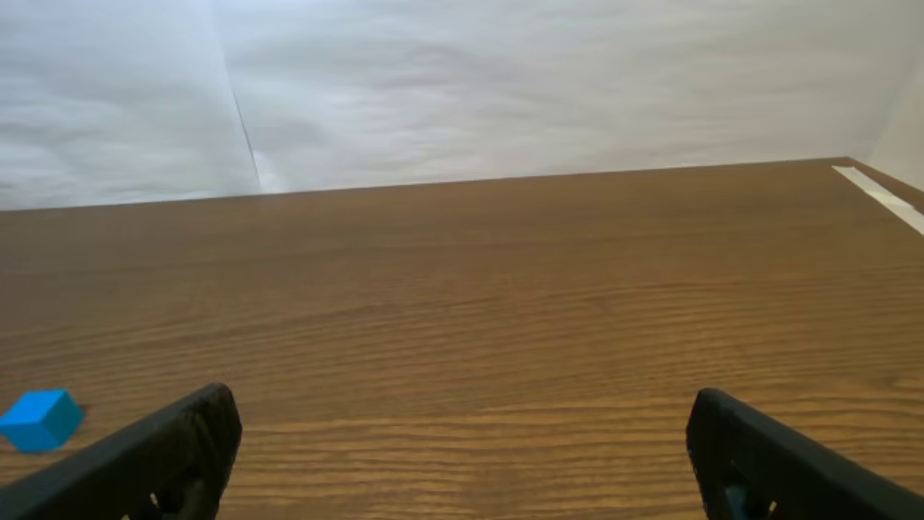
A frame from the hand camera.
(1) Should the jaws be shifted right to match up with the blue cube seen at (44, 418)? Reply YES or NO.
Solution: NO.
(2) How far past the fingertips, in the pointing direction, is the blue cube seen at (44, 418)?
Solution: Approximately 0.134 metres.
